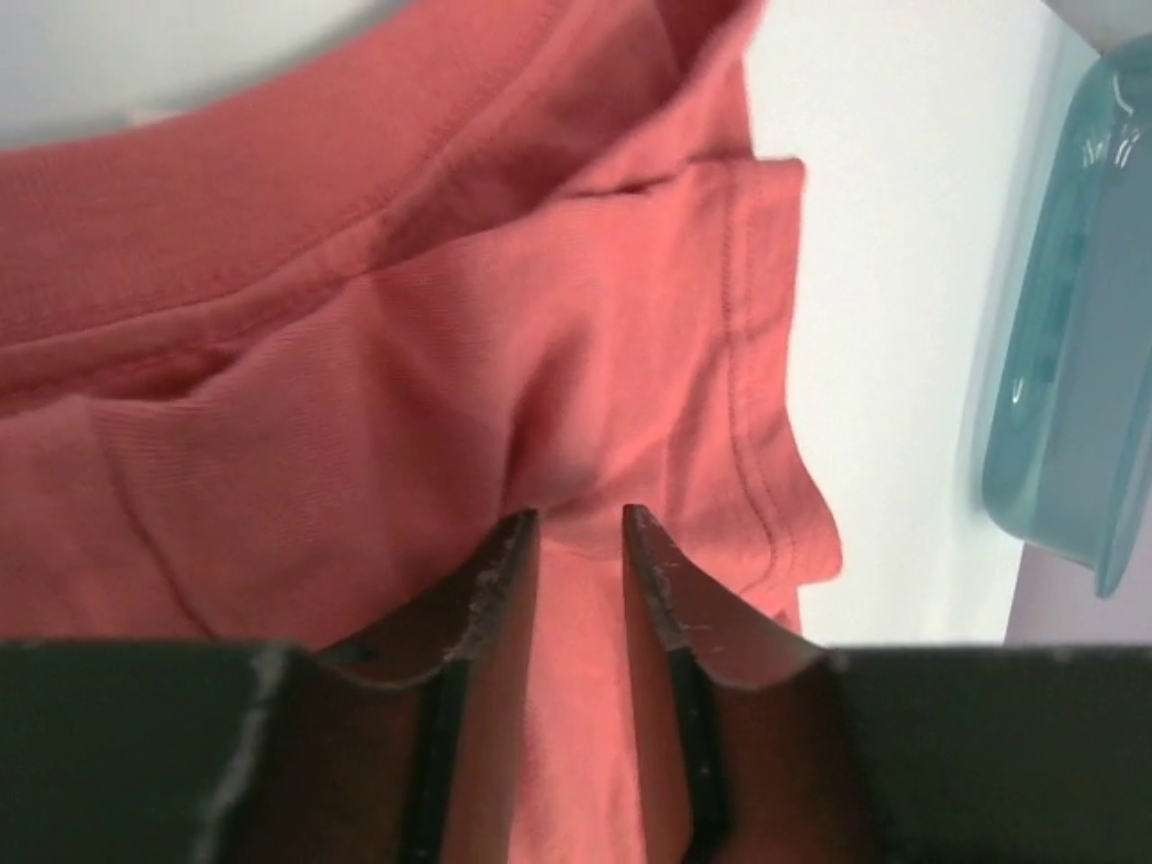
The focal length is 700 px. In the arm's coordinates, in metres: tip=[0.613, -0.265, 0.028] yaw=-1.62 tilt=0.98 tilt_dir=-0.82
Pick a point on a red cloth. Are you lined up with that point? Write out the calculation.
Red cloth: pixel (454, 278)
Where the gripper would land if lowered vertically: (554, 511)
Error right in the picture ~ -0.024 m
Error up in the picture ~ 0.051 m
Picture right, in the arm's axes = (cos(yaw), sin(yaw)) = (cos(-1.62), sin(-1.62)) = (-0.049, -0.999)
Picture up, in the arm's axes = (-sin(yaw), cos(yaw)) = (0.999, -0.049)
Move = error right * picture right + error up * picture up = -0.024 * (-0.049, -0.999) + 0.051 * (0.999, -0.049) = (0.052, 0.021) m
Goal = tip + move = (0.613, -0.265) + (0.052, 0.021) = (0.665, -0.244) m
Distance to move = sqrt(0.052**2 + 0.021**2) = 0.056 m
Lined up (within 0.02 m)? 0.056 >= 0.02, so no
